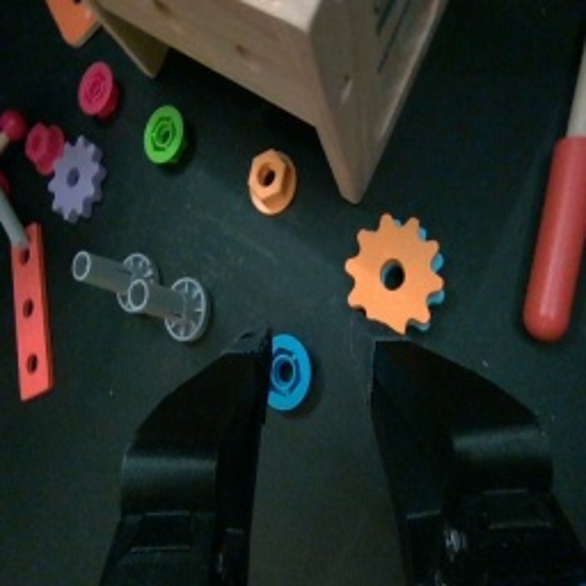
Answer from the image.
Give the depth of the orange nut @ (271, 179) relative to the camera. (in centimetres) 24.7 centimetres.
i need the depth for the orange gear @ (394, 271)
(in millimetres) 210 millimetres.
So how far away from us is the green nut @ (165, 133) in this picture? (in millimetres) 271 millimetres.
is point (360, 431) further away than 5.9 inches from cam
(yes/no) Yes.
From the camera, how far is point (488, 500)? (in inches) 2.8 inches.
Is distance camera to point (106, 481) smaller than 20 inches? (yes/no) Yes.
